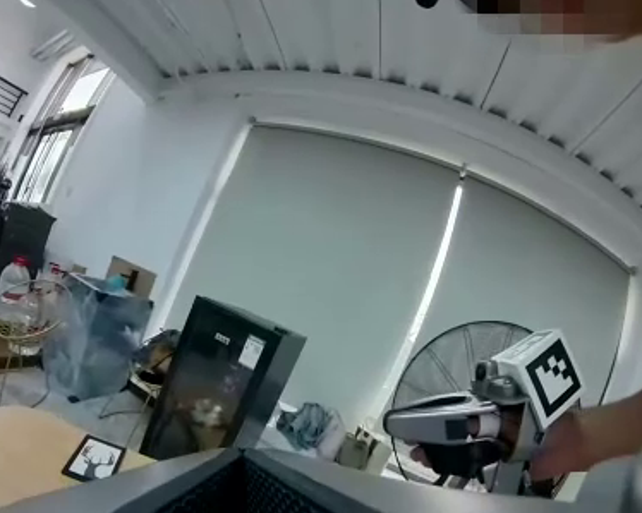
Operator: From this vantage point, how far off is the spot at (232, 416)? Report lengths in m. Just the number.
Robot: 0.75
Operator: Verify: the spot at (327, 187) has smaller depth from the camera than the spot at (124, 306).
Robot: No
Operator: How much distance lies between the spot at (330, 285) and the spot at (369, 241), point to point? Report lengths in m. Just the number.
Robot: 0.41
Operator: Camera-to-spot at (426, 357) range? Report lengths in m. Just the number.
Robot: 1.08
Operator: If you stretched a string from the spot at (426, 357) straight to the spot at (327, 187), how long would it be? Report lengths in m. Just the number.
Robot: 1.36
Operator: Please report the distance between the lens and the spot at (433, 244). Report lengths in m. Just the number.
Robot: 1.82
